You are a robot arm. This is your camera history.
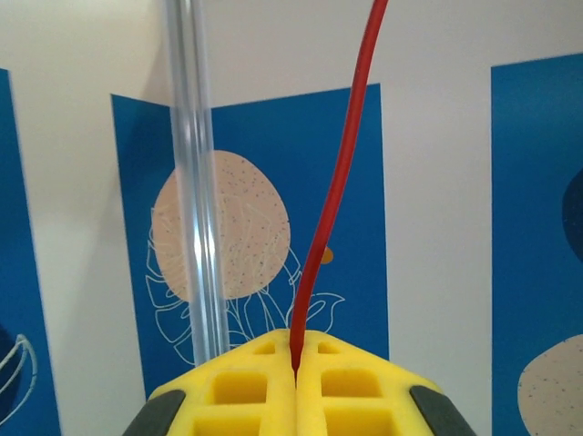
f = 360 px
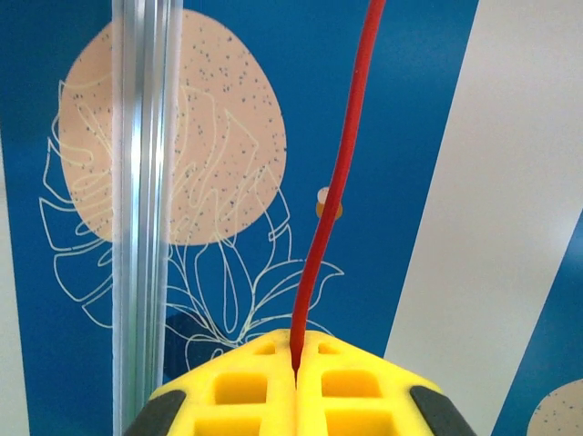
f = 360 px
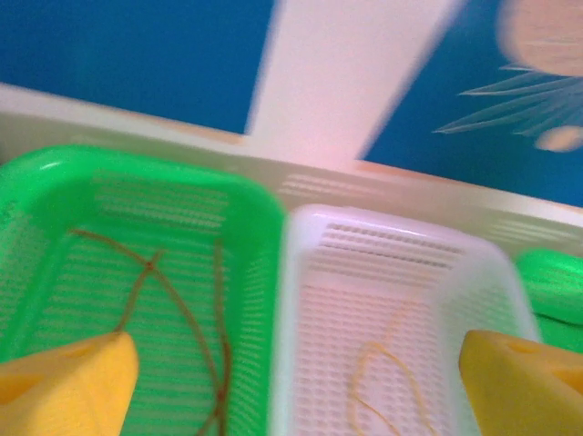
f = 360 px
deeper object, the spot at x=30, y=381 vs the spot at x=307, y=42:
spot at x=307, y=42
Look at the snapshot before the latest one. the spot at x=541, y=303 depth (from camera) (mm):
321
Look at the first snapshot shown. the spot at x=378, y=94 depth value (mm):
448
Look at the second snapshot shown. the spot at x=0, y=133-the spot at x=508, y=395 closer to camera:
spot at x=0, y=133
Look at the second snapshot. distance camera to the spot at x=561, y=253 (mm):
307
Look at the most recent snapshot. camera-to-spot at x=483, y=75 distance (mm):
307
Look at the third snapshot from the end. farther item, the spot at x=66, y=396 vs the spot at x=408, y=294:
spot at x=408, y=294
